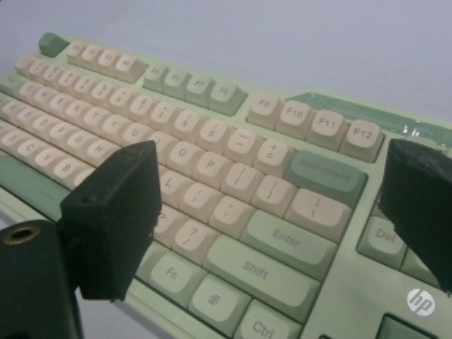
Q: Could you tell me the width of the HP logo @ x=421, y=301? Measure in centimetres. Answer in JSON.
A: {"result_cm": 1.0}
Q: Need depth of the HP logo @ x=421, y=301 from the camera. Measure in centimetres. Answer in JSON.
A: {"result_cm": 12.5}
